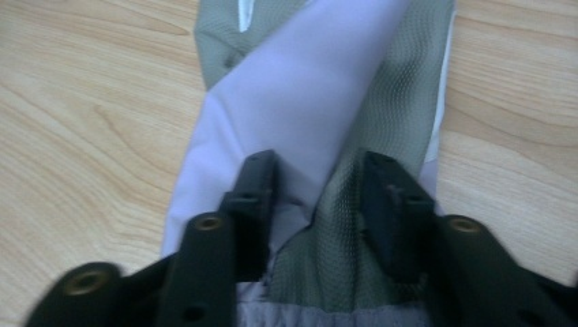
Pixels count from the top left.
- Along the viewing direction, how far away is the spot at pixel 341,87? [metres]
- 0.090 metres
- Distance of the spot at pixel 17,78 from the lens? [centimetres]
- 16.8 centimetres
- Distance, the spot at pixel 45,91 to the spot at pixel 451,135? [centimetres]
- 20.8 centimetres
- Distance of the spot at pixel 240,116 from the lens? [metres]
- 0.095 metres
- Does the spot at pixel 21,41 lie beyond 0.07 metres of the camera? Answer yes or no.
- Yes
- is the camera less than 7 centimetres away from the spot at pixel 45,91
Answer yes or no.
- No
